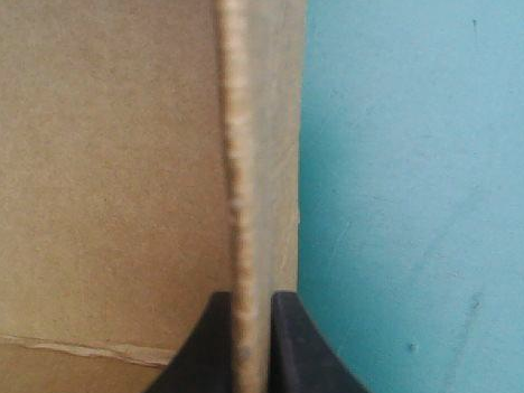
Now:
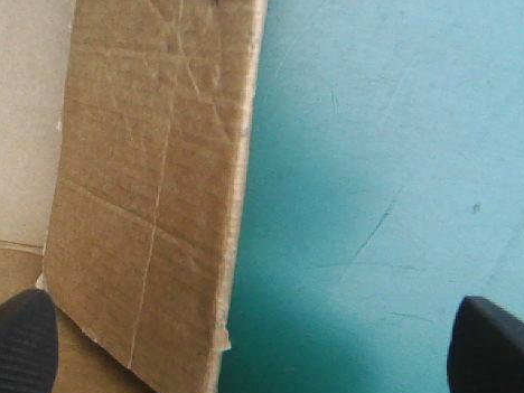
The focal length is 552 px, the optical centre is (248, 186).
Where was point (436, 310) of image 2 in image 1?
out of view
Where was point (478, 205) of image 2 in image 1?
[414, 345]
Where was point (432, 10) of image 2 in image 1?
[358, 188]
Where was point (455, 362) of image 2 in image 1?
on the gripper
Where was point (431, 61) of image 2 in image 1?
[361, 225]
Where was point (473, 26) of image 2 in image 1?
[390, 198]
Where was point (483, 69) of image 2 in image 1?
[403, 231]
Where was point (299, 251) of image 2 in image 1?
hidden
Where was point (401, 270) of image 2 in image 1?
out of view
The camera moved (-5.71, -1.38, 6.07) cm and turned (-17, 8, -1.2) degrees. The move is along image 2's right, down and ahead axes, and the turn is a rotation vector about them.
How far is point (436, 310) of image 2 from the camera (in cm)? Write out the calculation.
Same point in image 1: out of view, so can't triangulate
Depth by eye ≈ 24.8 cm
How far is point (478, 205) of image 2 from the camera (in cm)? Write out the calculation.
Same point in image 1: (414, 345)
Lens distortion: small
Corrected for the turn = (414, 345) rotated by (17, -8, 1.2) degrees = (326, 177)
Shift in x = 326 − 478 = -152 px
Pixels from centre = 326 − 248 = 78 px
Depth = (focal length × move right − pixels from centre × move ahead) ÷ shift = (552 × (-5.71) − 78 × 6.07) ÷ (-152) = (-3151.92 − 473.46) ÷ (-152) = -3625.38 ÷ (-152) = 23.9 cm
